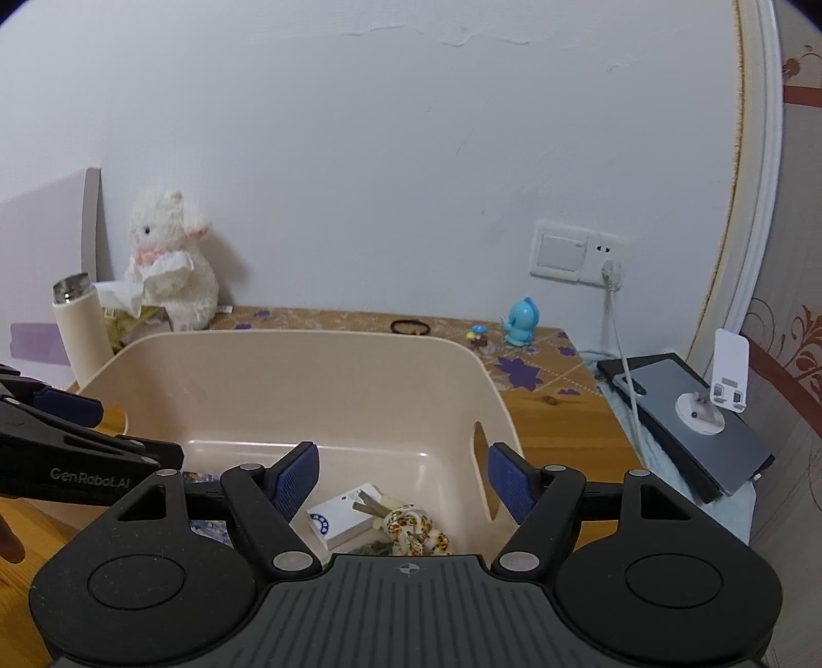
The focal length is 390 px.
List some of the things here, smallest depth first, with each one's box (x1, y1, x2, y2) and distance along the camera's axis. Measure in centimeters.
1. white small box: [306, 483, 382, 550]; 25.7 cm
2. beige plastic bin: [82, 330, 521, 558]; 32.6 cm
3. white phone stand: [676, 329, 749, 435]; 39.0 cm
4. white plush toy: [125, 192, 218, 331]; 45.2 cm
5. blue toy figurine: [502, 297, 539, 347]; 52.1 cm
6. small yellow blue toy: [466, 325, 488, 348]; 53.1 cm

